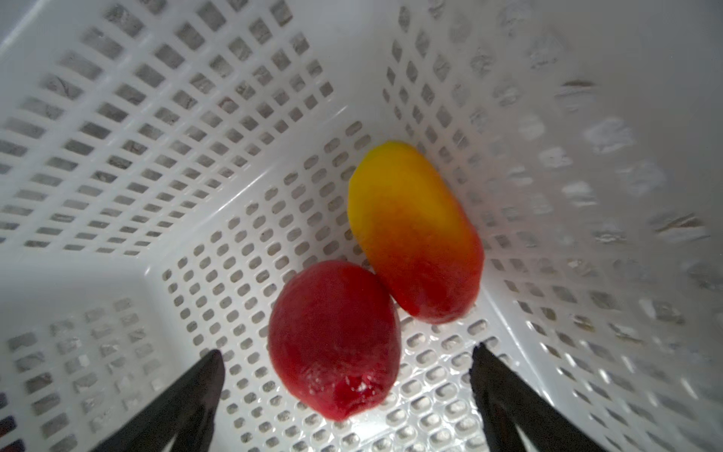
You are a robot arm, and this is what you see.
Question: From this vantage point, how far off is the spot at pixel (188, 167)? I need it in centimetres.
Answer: The camera is 13.1 cm from the spot at pixel (188, 167).

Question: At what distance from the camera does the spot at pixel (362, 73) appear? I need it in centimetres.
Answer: Looks like 12.6 cm.

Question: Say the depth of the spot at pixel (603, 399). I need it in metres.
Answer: 0.102 m from the camera.

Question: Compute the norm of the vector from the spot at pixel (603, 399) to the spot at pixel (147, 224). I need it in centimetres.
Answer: Around 23.7 cm, point to point.

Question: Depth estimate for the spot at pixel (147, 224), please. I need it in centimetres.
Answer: 15.0 cm or so.

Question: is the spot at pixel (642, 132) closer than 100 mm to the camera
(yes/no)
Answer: yes

